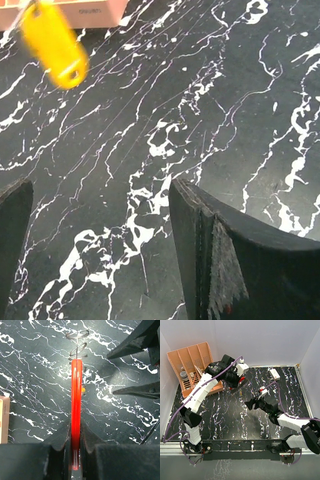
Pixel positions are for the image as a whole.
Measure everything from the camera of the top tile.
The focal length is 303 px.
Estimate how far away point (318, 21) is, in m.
0.313
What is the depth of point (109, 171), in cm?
30.3
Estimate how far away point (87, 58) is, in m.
0.388
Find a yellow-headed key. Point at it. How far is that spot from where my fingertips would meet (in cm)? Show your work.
Where the fingertips would meet: pixel (99, 183), depth ≈ 14.9 cm
Yellow-headed key: pixel (53, 43), depth ≈ 14.9 cm
Forward = object depth − fingertip depth = 14.9 − 14.9 = 0.0 cm
Right of the fingertips ≈ -2.3 cm
Down from the fingertips ≈ -6.9 cm
Straight-line distance = √(forward² + right² + down²) = √(0.0² + (-2.3)² + (-6.9)²) = 7.3 cm
